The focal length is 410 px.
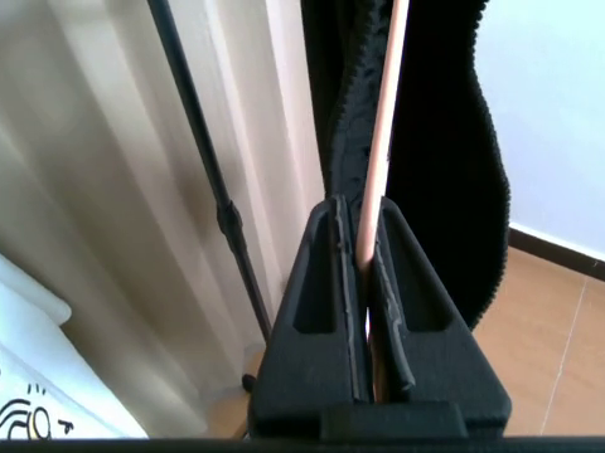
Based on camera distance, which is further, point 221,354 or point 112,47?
point 221,354

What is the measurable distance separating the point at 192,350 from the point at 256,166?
0.510 metres

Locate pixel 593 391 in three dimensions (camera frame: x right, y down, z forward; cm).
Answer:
(83.2, 47.6, 112.6)

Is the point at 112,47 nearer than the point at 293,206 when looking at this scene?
Yes

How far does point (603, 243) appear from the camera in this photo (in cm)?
128.4

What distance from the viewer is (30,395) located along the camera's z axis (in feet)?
1.709

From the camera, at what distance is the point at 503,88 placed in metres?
1.196

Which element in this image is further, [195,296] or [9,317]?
[195,296]

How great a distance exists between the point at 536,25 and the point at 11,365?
1.305 metres

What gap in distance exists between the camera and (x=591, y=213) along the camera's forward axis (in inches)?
49.15

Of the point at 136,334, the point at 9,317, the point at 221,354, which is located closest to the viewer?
the point at 9,317

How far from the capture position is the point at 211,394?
48.84 inches

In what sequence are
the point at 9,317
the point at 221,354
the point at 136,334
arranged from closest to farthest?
the point at 9,317, the point at 136,334, the point at 221,354

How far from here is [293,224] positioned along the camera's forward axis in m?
1.170

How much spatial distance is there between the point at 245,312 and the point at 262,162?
0.454 metres

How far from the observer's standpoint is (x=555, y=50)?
1050 mm

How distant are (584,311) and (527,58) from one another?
0.841m

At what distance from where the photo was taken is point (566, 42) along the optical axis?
1.020m

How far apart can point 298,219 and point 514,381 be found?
2.645 ft

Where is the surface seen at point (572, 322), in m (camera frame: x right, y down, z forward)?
(0.883, 0.315, 1.290)

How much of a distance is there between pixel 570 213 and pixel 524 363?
508mm

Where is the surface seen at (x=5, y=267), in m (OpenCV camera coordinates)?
(-0.390, 0.054, 0.556)

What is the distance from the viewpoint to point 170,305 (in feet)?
3.158
